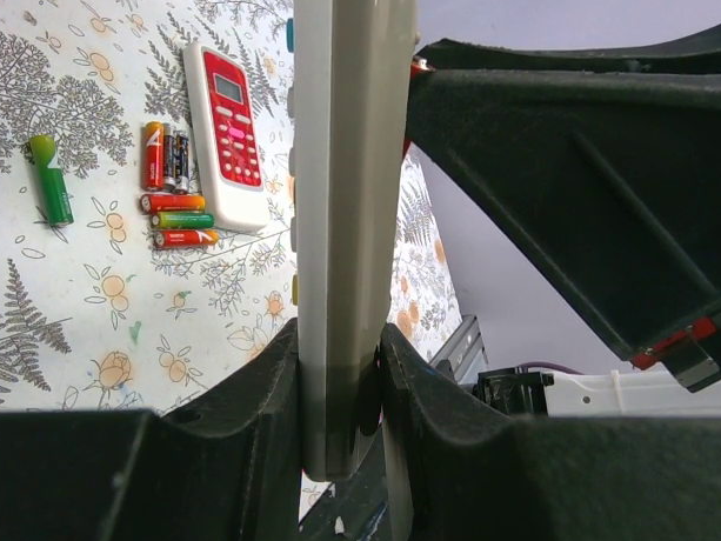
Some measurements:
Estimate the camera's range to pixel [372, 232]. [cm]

9.0 centimeters, roughly.

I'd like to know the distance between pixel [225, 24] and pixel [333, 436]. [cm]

Best guess: 37.3 centimeters.

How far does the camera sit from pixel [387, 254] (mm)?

About 102 millimeters.

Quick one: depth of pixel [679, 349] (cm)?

11.3 centimeters or so.

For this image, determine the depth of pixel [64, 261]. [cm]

22.0 centimeters from the camera.

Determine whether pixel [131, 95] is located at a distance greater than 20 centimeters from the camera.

Yes.

